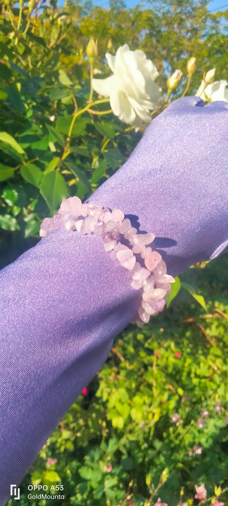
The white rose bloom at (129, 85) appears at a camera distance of 0.30 metres.
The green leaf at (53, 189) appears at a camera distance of 0.31 metres.
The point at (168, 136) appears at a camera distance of 0.29 metres.
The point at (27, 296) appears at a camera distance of 0.23 metres.
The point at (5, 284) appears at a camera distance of 0.24 metres.
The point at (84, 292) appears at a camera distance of 0.23 metres.
